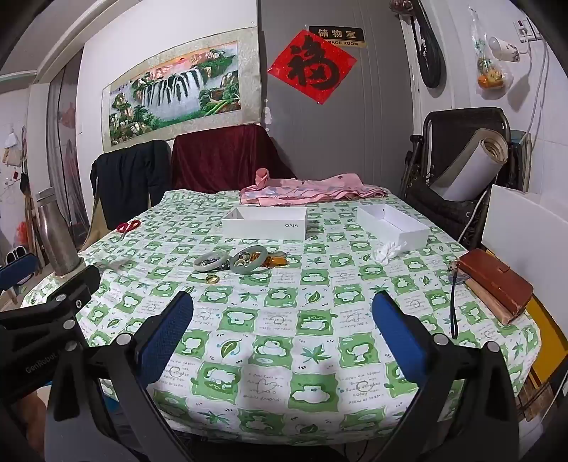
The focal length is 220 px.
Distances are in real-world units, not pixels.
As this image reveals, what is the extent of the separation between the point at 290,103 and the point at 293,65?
216 mm

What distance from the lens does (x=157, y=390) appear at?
0.490 ft

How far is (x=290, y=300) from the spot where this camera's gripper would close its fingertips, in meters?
0.167

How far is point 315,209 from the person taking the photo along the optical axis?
0.645 m

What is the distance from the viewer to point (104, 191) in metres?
0.924

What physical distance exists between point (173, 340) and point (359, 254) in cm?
36.2

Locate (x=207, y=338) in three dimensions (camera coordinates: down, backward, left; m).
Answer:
(0.122, -0.223, 0.087)

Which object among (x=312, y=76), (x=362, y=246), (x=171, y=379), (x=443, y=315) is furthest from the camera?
(x=312, y=76)

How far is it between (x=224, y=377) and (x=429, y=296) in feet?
0.946

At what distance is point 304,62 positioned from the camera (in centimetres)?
83.4

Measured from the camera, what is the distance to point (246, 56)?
81.3 cm

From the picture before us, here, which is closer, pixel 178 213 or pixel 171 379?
pixel 171 379

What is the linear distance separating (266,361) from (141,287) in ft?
0.815

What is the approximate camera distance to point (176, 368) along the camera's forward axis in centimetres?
17.8

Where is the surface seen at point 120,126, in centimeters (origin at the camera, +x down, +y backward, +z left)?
(-70.5, -102.2, 106.6)

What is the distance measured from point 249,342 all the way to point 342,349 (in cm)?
10.2

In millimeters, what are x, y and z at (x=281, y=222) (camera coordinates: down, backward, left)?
(-21, -449, 1)

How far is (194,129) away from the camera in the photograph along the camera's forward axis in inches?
39.30

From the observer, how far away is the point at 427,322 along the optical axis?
8.41 inches

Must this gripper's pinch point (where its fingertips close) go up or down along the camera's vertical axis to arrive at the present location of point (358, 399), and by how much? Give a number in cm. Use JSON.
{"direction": "down", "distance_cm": 11.3}

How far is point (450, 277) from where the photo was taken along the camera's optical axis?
0.287 m

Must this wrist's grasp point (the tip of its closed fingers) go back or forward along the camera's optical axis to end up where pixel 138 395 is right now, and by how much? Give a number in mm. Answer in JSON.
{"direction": "back", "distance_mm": 91}

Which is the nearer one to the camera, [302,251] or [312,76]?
[302,251]

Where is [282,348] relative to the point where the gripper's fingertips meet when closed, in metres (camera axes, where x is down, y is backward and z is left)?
(0.087, -0.082, 0.001)

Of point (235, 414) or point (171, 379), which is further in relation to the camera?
point (171, 379)

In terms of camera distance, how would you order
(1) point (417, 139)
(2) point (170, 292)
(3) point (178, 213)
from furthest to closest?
(1) point (417, 139), (3) point (178, 213), (2) point (170, 292)

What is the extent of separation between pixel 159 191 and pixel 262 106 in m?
0.690
